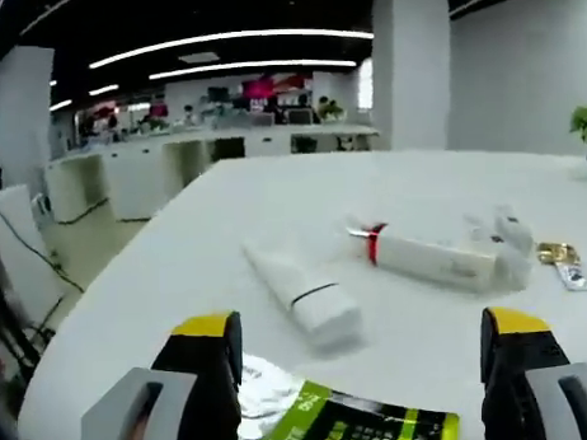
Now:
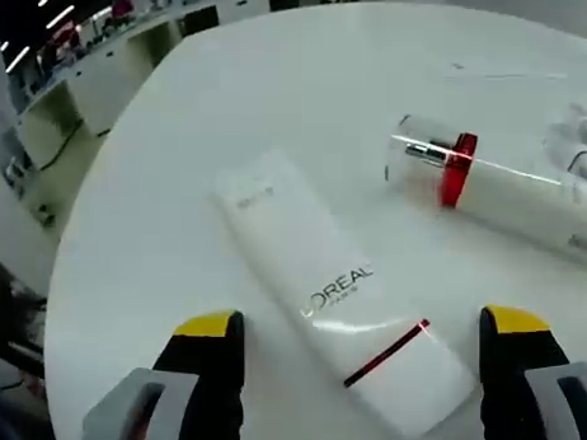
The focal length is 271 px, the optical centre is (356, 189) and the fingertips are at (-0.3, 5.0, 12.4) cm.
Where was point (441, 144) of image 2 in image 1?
[367, 230]
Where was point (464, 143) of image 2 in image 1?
[379, 228]
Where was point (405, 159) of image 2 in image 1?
[349, 241]
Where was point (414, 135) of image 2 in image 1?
[353, 227]
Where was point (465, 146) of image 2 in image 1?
[381, 226]
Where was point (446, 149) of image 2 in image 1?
[368, 232]
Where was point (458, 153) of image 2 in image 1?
[376, 229]
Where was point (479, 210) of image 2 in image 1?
[390, 263]
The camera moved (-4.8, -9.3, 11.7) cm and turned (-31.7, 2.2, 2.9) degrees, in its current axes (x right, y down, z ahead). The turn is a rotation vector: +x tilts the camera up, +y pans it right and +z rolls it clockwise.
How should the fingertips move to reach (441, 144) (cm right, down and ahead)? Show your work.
Same point in image 1: (367, 230)
Lens distortion: small
Corrected for the turn = (367, 230) rotated by (31.7, -2.2, -2.9) degrees = (355, 73)
Parallax in x = 355 - 441 = -86 px
Pixels from centre = 355 - 356 = -1 px
Depth = (focal length · move right - pixels from centre · move ahead) / parallax = (271 · (-4.8) - (-1) · 11.7) / (-86) = (-1300.8 - (-11.7)) / (-86) = -1289.1 / (-86) = 15.0 cm
Right of the camera ≈ 5.0 cm
Down from the camera ≈ -2.6 cm
From the fingertips = (right, down, depth) - fingertips = (5.0, -2.6, 15.0) - (-0.3, 5.0, 12.4) = (5.3, -7.6, 2.6) cm
Between the fingers? no
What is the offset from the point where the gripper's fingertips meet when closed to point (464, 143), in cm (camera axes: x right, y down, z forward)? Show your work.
Same point in image 1: (379, 228)
Lens distortion: too large to triangulate
Depth by eye ≈ 14.5 cm
Right of the camera ≈ 6.2 cm
Down from the camera ≈ -2.7 cm
From the fingertips = (right, down, depth) - fingertips = (6.2, -2.7, 14.5) - (-0.3, 5.0, 12.4) = (6.5, -7.7, 2.1) cm
Between the fingers? no
